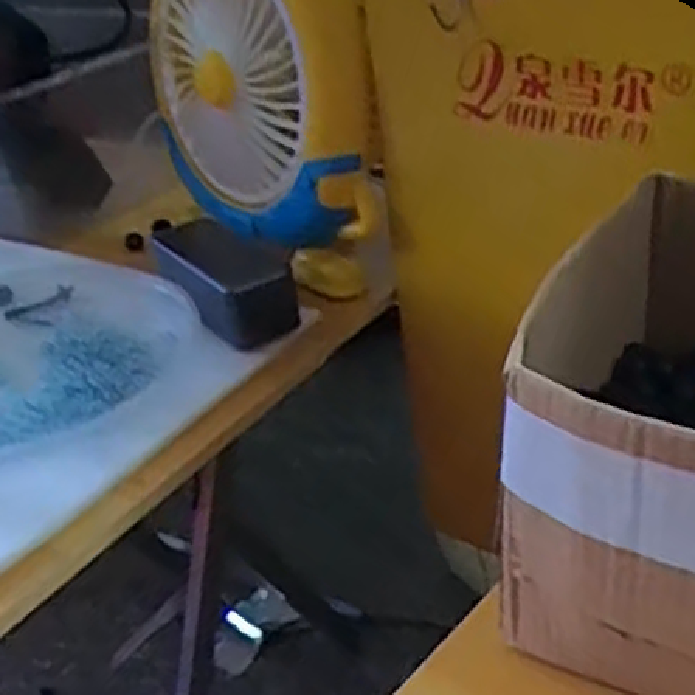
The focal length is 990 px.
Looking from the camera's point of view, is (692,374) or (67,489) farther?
(67,489)

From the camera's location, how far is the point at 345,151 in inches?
28.61

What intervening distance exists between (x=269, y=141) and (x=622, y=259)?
0.338 meters

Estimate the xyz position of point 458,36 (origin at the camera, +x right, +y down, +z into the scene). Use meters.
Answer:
(0.067, -0.187, 0.611)

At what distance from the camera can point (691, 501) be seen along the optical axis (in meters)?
0.325

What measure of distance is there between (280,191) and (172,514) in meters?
0.638

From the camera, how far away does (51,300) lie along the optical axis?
783 mm

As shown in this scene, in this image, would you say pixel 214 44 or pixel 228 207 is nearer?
pixel 214 44

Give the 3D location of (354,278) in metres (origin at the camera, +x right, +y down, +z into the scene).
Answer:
(0.006, -0.052, 0.764)

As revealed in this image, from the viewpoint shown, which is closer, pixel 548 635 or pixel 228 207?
pixel 548 635

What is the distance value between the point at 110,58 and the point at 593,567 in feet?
2.333

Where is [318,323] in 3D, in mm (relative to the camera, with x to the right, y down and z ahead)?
(-20, -17, 725)

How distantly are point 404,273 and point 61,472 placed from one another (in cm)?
28.3

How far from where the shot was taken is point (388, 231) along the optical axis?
73.8 cm

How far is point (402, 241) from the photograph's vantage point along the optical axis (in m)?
0.728

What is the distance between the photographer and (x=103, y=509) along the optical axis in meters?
0.567

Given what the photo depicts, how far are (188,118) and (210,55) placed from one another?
95 mm

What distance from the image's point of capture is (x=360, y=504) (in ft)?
6.096

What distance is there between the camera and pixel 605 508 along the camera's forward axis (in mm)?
347

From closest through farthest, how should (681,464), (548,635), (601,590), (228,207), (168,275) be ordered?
(681,464) → (601,590) → (548,635) → (168,275) → (228,207)

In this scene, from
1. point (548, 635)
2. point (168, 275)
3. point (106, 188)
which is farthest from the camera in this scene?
point (106, 188)

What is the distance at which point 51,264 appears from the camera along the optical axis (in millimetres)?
797

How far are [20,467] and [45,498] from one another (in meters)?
0.027
